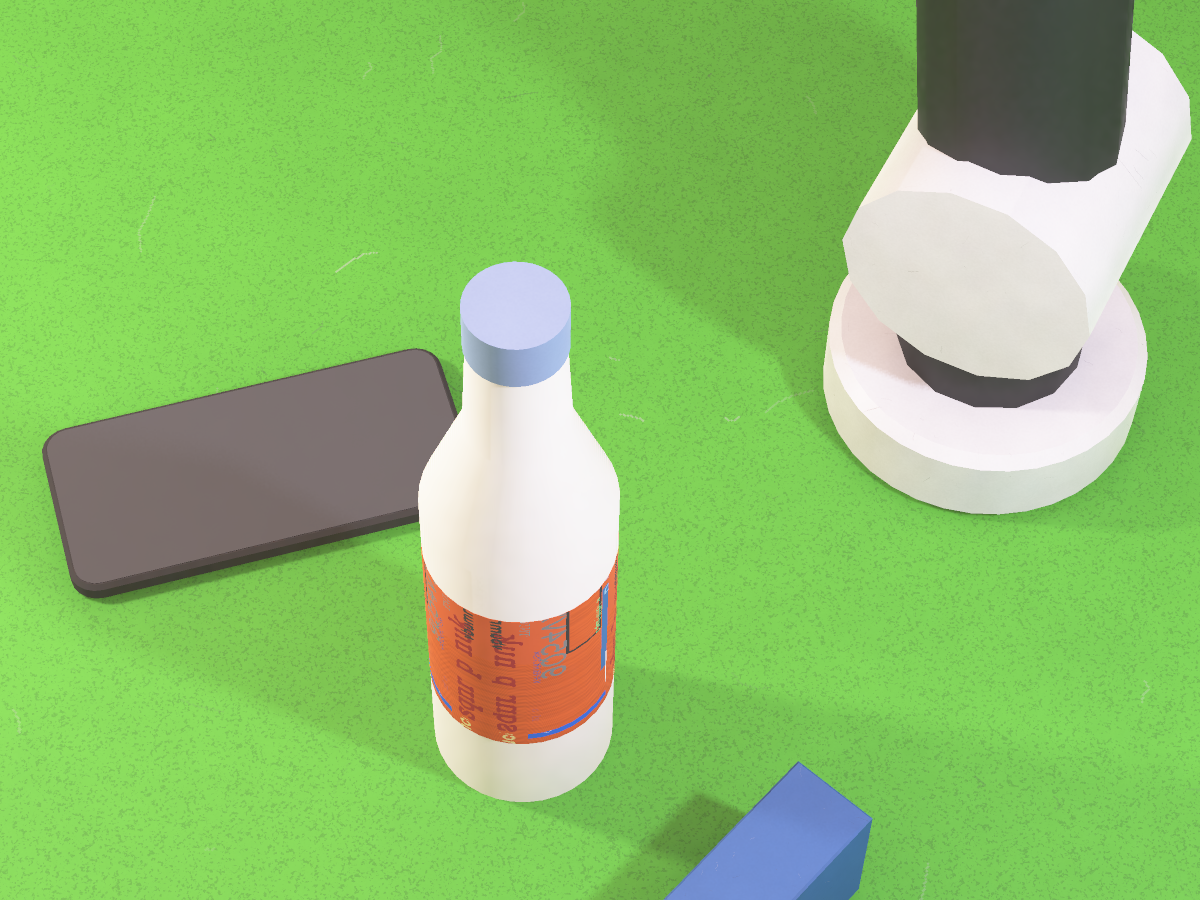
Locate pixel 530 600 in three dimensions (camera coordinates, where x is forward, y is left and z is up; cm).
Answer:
(84.2, 2.0, -4.4)

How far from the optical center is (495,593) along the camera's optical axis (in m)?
0.840

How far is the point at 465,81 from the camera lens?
1.126 meters

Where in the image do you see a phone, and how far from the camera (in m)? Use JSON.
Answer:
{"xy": [246, 472], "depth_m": 1.010}

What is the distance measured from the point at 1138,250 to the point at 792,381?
0.483 feet

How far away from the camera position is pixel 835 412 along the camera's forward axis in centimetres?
102.5

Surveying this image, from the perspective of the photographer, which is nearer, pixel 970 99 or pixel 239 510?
pixel 970 99

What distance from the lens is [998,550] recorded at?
3.298 ft

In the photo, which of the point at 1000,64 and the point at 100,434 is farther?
the point at 100,434

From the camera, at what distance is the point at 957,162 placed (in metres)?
0.903

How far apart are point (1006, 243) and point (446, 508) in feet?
0.666

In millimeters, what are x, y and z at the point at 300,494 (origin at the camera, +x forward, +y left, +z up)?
(1005, 105, -16)

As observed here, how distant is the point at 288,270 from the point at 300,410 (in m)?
0.071

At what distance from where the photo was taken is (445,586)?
853 millimetres

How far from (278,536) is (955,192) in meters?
0.268

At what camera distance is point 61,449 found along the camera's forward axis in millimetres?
1015

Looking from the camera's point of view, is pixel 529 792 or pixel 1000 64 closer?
pixel 1000 64

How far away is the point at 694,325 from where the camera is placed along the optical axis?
106.0 cm
